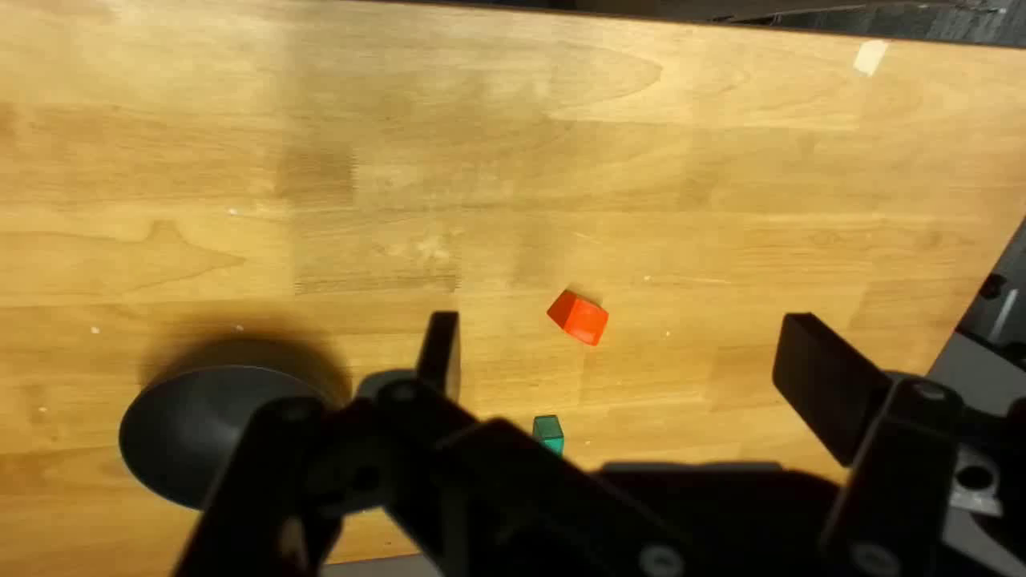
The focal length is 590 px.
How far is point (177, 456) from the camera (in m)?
0.50
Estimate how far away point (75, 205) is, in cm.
40.7
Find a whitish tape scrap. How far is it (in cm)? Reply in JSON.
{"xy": [874, 46], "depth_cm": 45.8}
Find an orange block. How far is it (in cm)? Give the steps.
Pixel: (579, 315)
Opposite edges: (553, 304), (603, 330)
Size in pixels = sqrt((603 - 553)^2 + (330 - 304)^2) = 56 px
Actual size: about 5.1 cm
Depth = focal length * actual size / size in pixels = 590 * 5.1 / 56 = 53.7 cm
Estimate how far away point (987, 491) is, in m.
0.11
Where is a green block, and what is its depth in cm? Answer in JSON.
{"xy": [550, 425], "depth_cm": 61.9}
